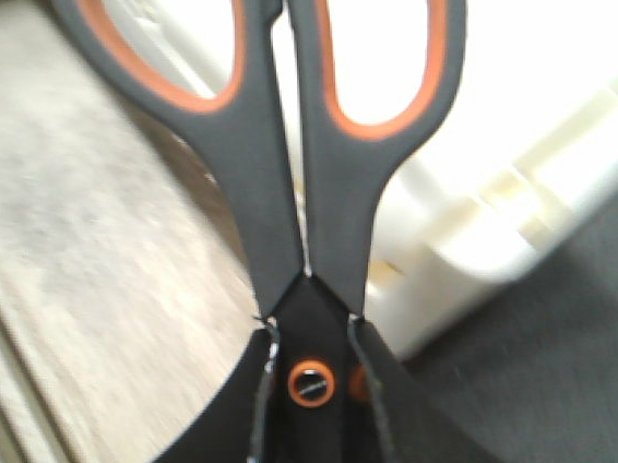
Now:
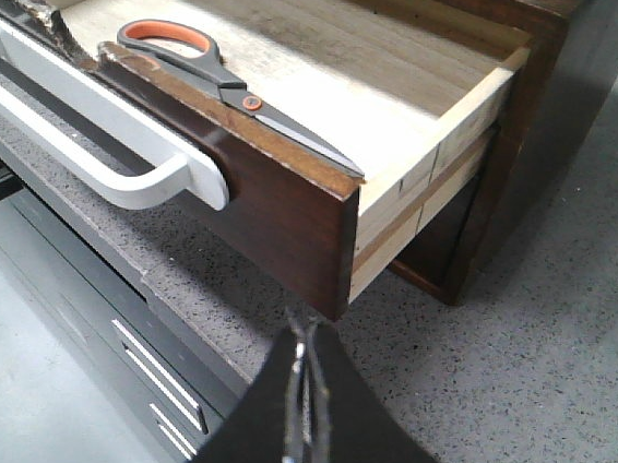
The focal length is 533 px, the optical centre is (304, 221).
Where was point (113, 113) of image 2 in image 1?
out of view
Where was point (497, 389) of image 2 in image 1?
out of view
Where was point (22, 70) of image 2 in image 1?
out of view
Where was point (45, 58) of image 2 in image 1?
out of view
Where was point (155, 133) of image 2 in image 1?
out of view
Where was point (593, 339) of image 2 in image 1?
out of view
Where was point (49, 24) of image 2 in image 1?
out of view
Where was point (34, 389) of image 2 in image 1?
out of view
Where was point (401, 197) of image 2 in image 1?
out of view
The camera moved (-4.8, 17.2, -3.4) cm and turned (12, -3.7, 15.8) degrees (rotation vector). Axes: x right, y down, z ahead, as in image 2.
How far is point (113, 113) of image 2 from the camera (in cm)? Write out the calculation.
In image 1: out of view, so can't triangulate
Estimated depth ≈ 24.8 cm
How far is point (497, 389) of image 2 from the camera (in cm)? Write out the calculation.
In image 1: out of view, so can't triangulate
Estimated depth ≈ 32.5 cm
